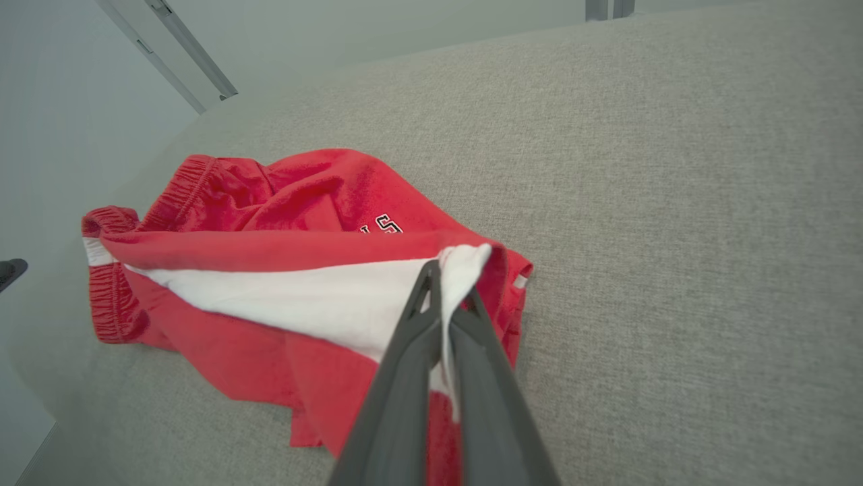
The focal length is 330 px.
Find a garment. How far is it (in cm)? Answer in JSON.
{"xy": [256, 279], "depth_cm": 16.1}
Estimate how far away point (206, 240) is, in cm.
17.8
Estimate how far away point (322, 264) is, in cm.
15.2
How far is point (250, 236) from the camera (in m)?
0.169
